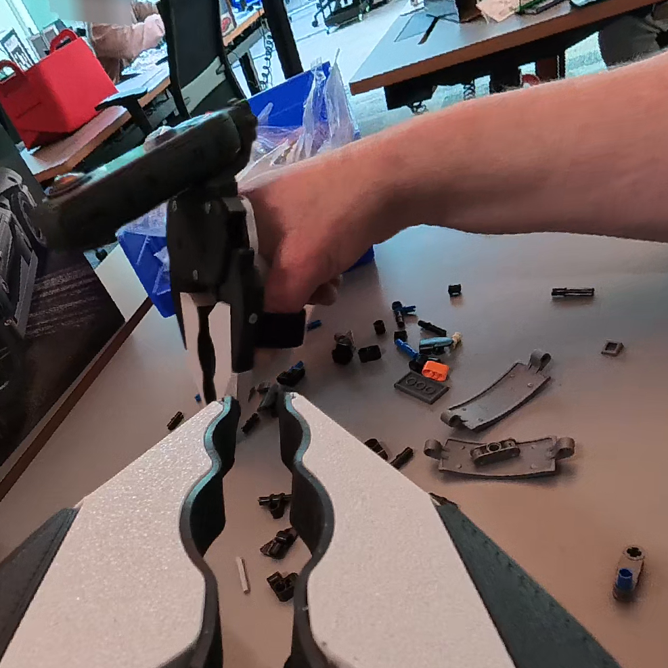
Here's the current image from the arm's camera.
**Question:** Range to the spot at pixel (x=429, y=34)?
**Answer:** 1780 mm

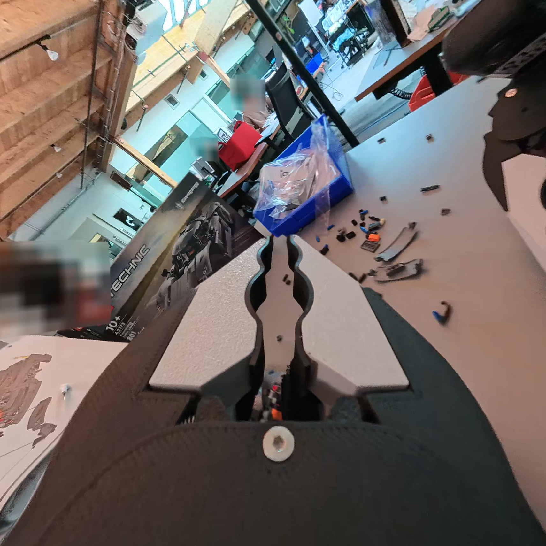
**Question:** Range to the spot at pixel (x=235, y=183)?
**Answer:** 2448 mm

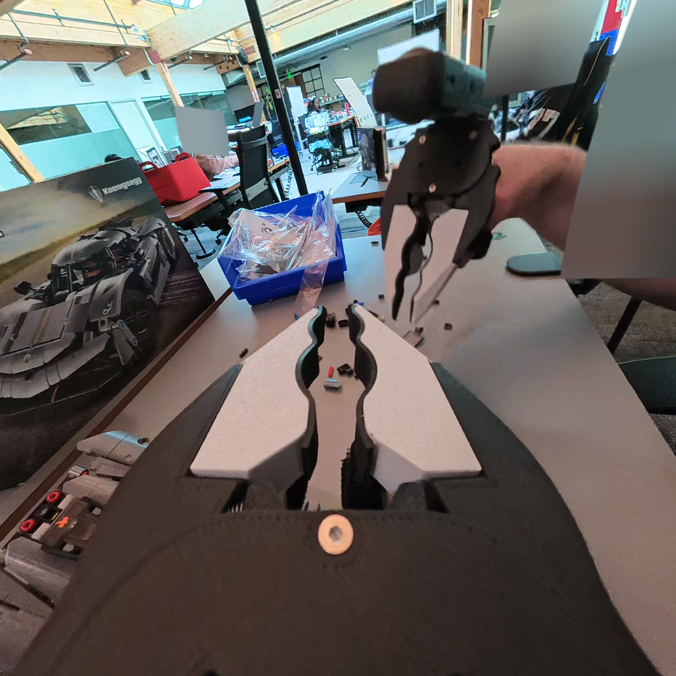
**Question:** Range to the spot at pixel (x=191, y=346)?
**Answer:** 476 mm

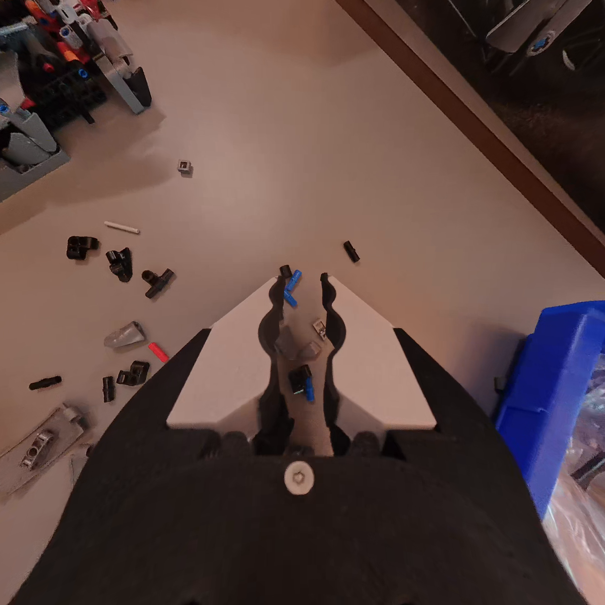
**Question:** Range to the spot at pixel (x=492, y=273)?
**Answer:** 191 mm

